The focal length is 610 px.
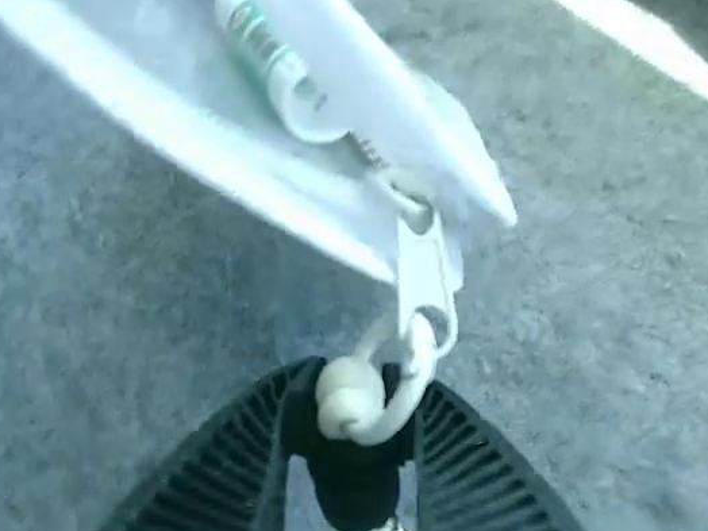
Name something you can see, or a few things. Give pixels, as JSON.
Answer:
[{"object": "pouch", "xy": [333, 137]}]

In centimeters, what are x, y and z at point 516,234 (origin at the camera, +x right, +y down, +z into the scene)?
(6.8, -1.3, 24.9)

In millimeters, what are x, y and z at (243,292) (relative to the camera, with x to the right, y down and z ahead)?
(-43, 10, 239)

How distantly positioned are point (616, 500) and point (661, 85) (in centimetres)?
20.8

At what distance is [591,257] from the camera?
243 millimetres

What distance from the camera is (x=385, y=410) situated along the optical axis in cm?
10.9

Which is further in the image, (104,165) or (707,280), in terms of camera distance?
(104,165)

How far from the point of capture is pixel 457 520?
0.08 metres

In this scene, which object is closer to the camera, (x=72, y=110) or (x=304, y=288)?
(x=304, y=288)

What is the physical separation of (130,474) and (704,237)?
0.24m

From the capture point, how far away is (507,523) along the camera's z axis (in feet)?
0.27

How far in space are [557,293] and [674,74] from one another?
153 mm

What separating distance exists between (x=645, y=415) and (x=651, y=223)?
0.280 ft

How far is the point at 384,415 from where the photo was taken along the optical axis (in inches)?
4.26

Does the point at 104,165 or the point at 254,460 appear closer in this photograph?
the point at 254,460

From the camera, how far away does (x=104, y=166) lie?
0.898ft

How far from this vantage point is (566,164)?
270mm

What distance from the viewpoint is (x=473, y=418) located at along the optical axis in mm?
105
